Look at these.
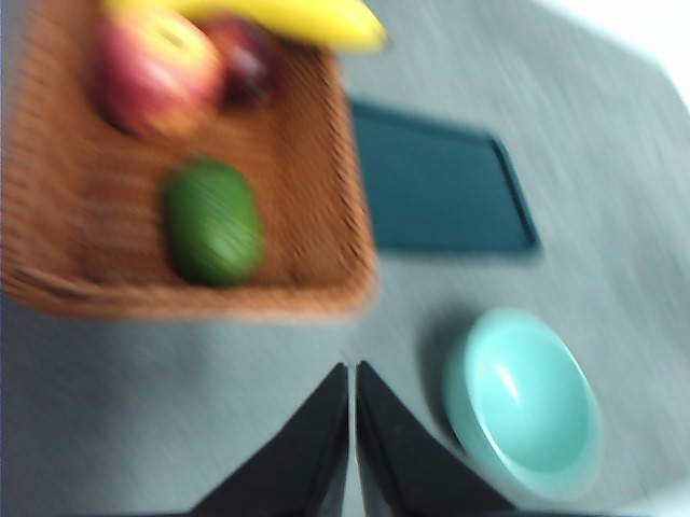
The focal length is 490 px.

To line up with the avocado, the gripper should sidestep left.
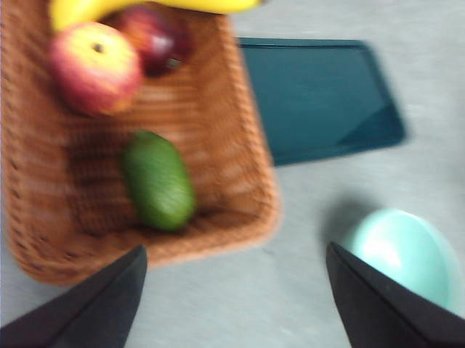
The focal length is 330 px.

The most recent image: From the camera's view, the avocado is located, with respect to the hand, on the left.
